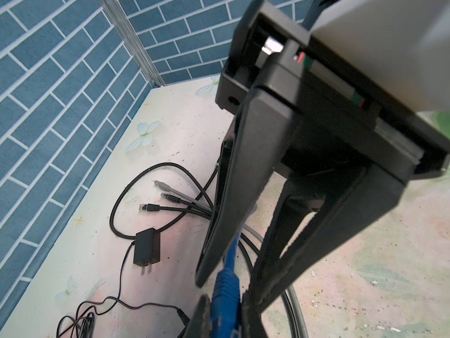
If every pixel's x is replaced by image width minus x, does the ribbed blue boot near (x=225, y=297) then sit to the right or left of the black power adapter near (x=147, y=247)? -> left
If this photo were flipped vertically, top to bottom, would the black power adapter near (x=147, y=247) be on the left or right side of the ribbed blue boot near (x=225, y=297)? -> left
